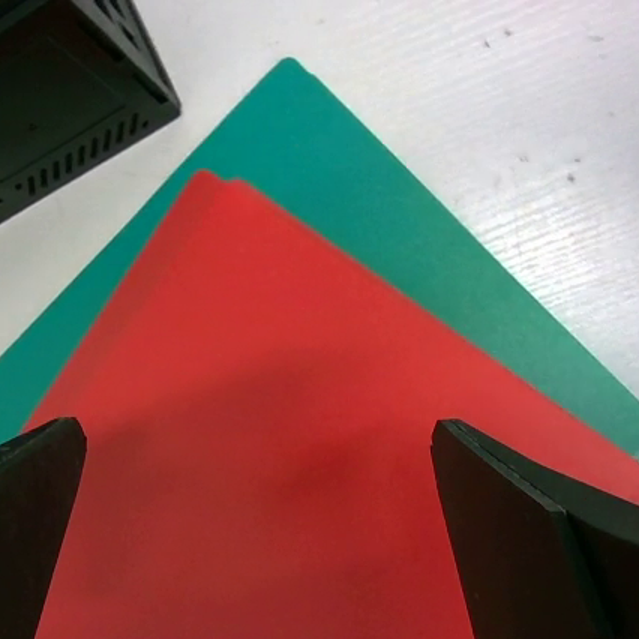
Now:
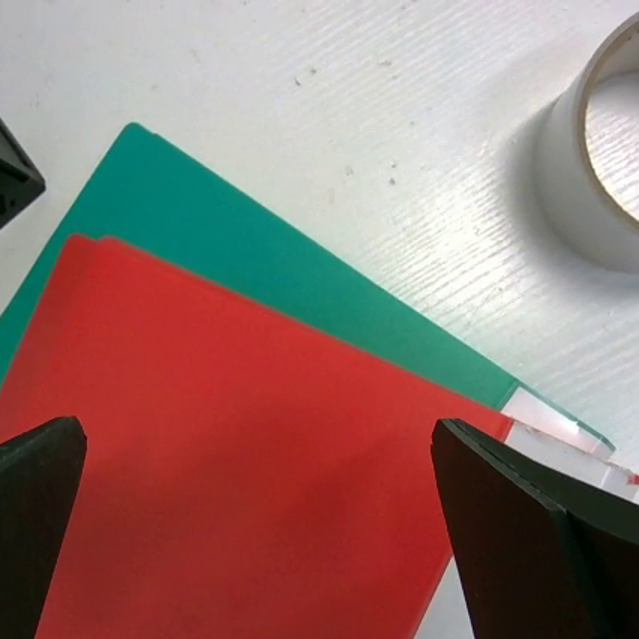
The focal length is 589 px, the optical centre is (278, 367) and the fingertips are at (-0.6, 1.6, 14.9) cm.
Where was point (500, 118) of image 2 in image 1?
out of view
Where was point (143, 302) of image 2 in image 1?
[263, 257]
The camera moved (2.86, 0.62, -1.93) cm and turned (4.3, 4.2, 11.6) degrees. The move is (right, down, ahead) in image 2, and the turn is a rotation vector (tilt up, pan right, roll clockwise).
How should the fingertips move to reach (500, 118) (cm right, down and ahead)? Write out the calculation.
Same point in image 1: out of view, so can't triangulate
Depth by eye ≈ 23.5 cm
Right of the camera ≈ 9.0 cm
Down from the camera ≈ -10.1 cm
Offset = (right, down, depth) - fingertips = (9.0, -10.1, 23.5) - (-0.6, 1.6, 14.9) = (9.6, -11.7, 8.6) cm
Between the fingers? no
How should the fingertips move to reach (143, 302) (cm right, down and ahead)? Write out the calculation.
Same point in image 1: (263, 257)
Lens distortion: small
Corrected for the turn = (263, 257) rotated by (-4.3, -4.2, -11.6) degrees = (203, 311)
Disparity in x = 203 - 143 = 60 px
Pixels from centre = 203 - 278 = -75 px
Depth = (focal length × move right - pixels from centre × move ahead) / disparity = (589 × 2.86 - (-75) × (-1.93)) / 60 = (1684.54 - 144.75) / 60 = 1539.79 / 60 = 25.7 cm
Right of the camera = (x - centre x) × depth / focal length = (143 - 278) × 25.7 / 589 = -5.9 cm
Down from the camera = (y - centre y) × depth / focal length = (302 - 367) × 25.7 / 589 = -2.8 cm
Offset = (right, down, depth) - fingertips = (-5.9, -2.8, 25.7) - (-0.6, 1.6, 14.9) = (-5.3, -4.4, 10.8) cm
Between the fingers? no
